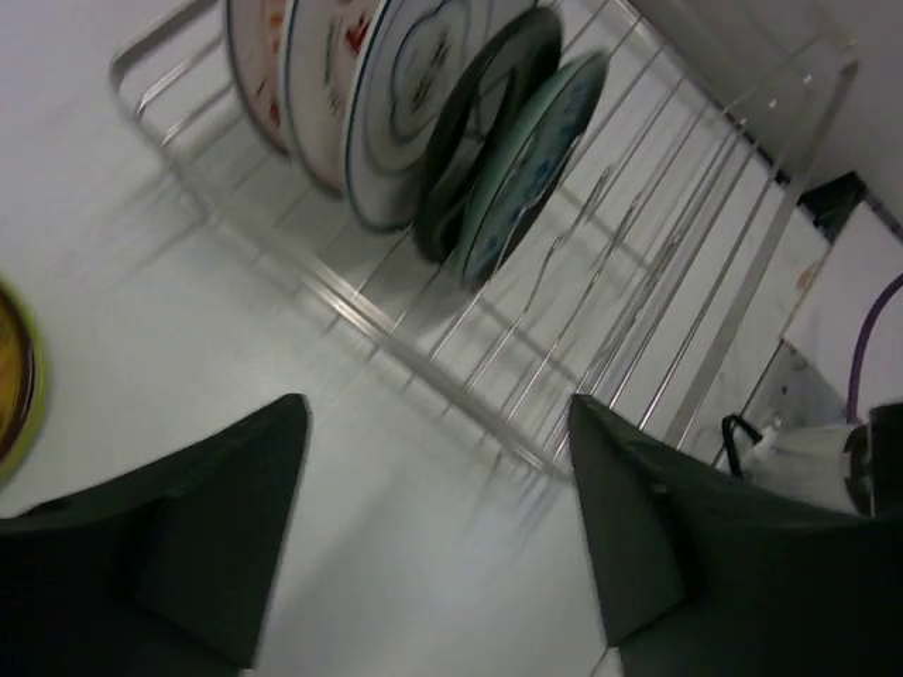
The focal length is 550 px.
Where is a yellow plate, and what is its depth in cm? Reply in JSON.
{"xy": [20, 349], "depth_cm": 26.6}
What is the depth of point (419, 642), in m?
0.317
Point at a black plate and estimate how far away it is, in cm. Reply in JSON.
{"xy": [522, 57], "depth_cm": 26.8}
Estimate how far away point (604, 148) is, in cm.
44.5
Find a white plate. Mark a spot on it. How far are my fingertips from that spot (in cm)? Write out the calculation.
Where the fingertips would meet: pixel (433, 406), depth ≈ 14.9 cm
White plate: pixel (325, 28), depth ≈ 21.7 cm
Ahead = object depth - fingertip depth = 21.7 - 14.9 = 6.8 cm
Right of the fingertips ≈ -4.6 cm
Down from the fingertips ≈ -14.2 cm
Distance = sqrt(ahead^2 + right^2 + down^2) = sqrt(6.8^2 + (-4.6)^2 + (-14.2)^2) = 16.4 cm
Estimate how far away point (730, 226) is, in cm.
47.6
